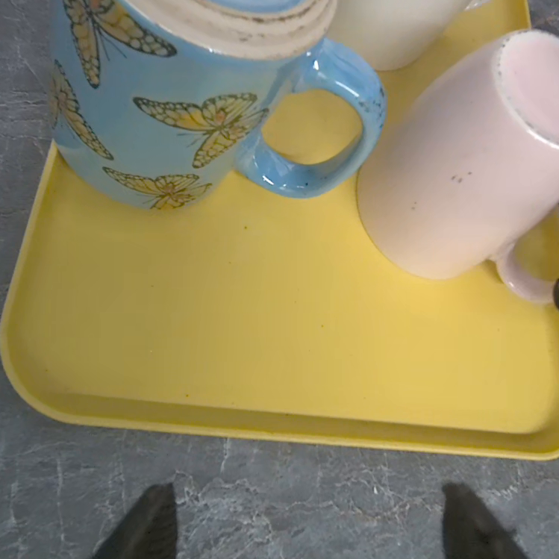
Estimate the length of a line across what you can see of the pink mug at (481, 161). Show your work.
Real size ≈ 11.1 cm
Opposite edges: (453, 276), (513, 33)
Size in the image = √((513 − 453)² + (276 − 33)²) = 250 px
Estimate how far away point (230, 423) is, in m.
0.206
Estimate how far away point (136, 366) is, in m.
0.206
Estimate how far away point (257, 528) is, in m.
0.201
